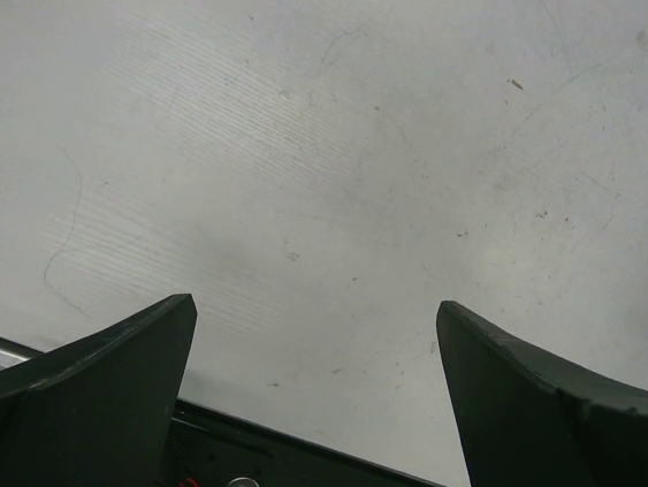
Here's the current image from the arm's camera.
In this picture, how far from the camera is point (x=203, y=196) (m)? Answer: About 0.333 metres
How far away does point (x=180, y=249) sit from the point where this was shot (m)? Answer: About 0.335 metres
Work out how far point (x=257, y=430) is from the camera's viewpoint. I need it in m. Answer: About 0.371 metres
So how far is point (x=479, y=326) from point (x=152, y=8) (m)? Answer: About 0.307 metres
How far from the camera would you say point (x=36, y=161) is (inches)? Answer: About 12.0 inches
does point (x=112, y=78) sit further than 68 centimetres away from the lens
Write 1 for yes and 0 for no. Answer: 0
